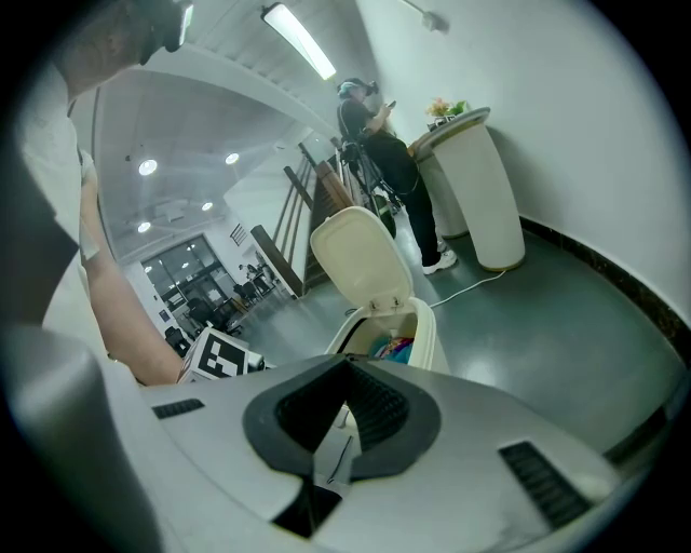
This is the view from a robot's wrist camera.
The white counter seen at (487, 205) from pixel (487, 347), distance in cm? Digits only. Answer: 65.5
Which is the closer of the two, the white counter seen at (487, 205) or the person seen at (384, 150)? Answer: white counter
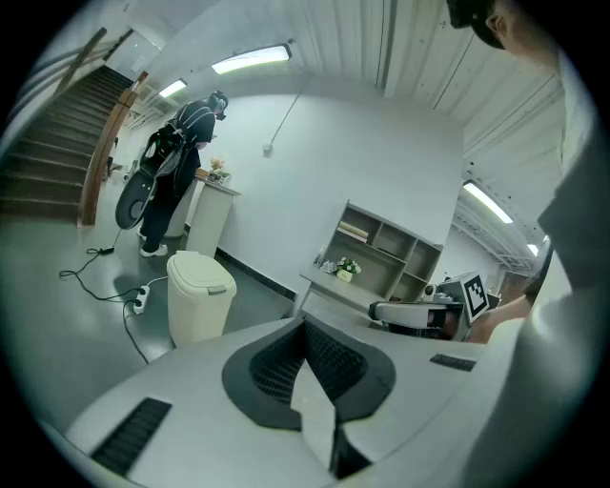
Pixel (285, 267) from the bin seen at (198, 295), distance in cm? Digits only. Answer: 106.5
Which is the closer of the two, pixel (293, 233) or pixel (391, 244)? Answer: pixel (391, 244)
